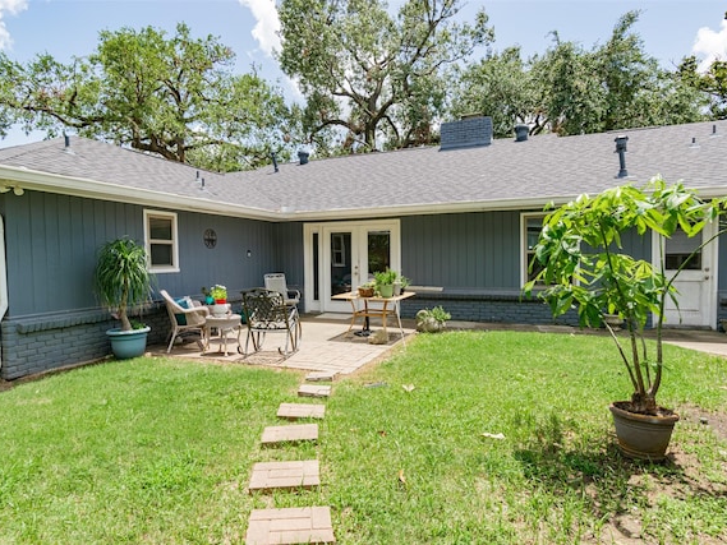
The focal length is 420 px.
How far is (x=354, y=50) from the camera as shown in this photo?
2042 centimetres

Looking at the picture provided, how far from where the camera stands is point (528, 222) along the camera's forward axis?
8.17 metres

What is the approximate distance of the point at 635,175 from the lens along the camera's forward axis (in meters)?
7.90

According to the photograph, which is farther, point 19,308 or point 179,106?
point 179,106

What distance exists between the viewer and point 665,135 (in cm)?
941

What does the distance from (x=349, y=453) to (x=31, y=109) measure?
22028 mm

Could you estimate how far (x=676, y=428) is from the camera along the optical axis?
129 inches

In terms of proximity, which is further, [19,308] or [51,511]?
[19,308]

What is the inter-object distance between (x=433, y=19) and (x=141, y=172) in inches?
697

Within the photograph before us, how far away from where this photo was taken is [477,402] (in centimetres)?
380

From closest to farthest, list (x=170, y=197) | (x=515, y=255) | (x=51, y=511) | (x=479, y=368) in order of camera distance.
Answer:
(x=51, y=511)
(x=479, y=368)
(x=170, y=197)
(x=515, y=255)

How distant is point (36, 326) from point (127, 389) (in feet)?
6.06

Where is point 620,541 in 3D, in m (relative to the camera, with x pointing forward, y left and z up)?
(2.01, -1.20, -1.26)

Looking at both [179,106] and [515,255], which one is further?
[179,106]

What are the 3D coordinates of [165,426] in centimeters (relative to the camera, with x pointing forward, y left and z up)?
(330, 156, -122)

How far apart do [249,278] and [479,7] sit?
1856cm

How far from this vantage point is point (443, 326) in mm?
7497

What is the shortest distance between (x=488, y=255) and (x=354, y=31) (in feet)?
53.0

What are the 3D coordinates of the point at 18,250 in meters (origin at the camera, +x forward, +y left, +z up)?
(4.93, 4.11, 0.26)

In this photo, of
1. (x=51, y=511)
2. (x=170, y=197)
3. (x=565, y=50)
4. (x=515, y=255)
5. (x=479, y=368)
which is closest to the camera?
(x=51, y=511)

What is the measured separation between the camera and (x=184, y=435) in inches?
124

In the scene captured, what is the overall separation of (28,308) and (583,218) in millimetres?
5998

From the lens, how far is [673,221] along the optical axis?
2481 mm
